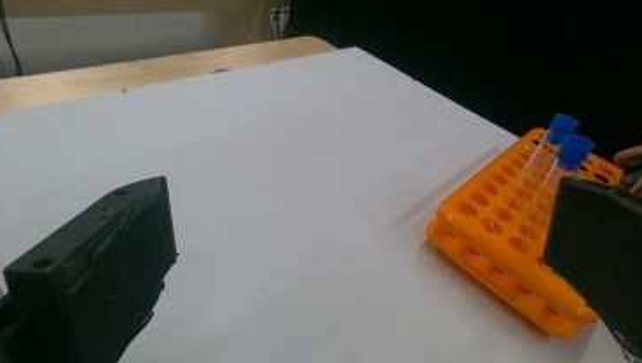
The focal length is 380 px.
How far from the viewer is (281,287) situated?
264mm

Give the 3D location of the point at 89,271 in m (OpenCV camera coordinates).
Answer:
(-0.038, 0.015, 0.061)

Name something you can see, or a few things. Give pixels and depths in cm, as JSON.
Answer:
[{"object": "orange rack", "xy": [499, 236], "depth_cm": 27.8}]

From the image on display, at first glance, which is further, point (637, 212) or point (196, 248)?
point (196, 248)

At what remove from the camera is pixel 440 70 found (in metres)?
1.202

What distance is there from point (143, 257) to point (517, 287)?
27.1cm

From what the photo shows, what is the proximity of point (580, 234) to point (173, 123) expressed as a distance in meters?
0.372

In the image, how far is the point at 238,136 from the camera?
38.8 cm

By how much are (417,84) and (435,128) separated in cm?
12.6

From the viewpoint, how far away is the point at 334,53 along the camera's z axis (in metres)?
0.618

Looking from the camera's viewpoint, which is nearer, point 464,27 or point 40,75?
point 40,75

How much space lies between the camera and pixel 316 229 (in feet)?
1.030

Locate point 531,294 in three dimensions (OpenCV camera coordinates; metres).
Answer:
(0.149, 0.080, 0.267)

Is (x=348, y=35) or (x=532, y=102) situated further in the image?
(x=348, y=35)

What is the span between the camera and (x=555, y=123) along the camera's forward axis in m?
0.273

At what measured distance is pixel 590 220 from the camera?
79 millimetres

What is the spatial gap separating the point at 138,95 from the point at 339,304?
31.2 centimetres

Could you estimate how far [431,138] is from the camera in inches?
18.41
